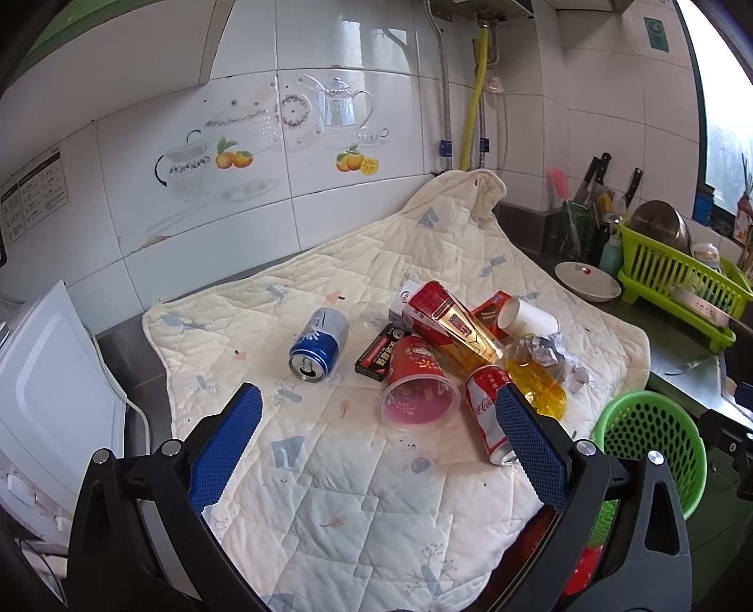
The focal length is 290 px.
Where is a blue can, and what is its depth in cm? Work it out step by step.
Position in the image: (315, 353)
Edges: (300, 333), (339, 355)
Size in pixels = √((339 - 300)² + (355 - 333)²) = 45 px
Actual size ≈ 6.3 cm
Depth = focal length · actual size / size in pixels = 290 · 6.3 / 45 = 40.6 cm
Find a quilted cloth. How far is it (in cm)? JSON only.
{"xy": [338, 511], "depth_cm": 24.1}
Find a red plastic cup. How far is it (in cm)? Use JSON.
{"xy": [419, 396], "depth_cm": 36.8}
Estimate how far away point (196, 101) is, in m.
0.31
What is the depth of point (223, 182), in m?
0.40
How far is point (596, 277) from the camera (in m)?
0.59
